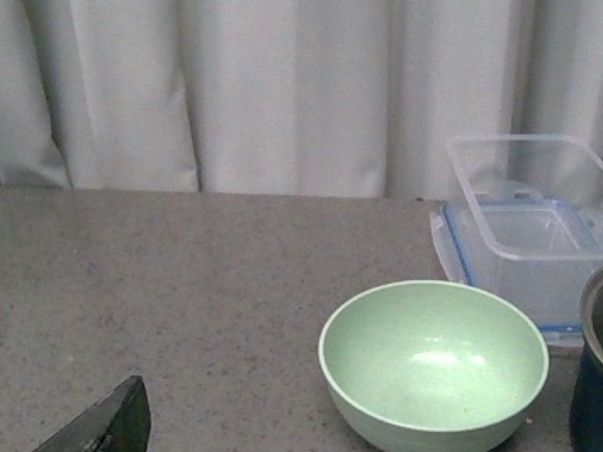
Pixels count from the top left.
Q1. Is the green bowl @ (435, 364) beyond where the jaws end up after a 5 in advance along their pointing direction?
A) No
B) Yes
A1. B

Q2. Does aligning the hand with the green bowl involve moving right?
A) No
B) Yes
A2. B

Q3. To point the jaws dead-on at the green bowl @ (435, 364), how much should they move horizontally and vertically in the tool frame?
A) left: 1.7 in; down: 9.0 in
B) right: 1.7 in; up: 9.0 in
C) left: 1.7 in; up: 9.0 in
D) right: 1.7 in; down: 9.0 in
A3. D

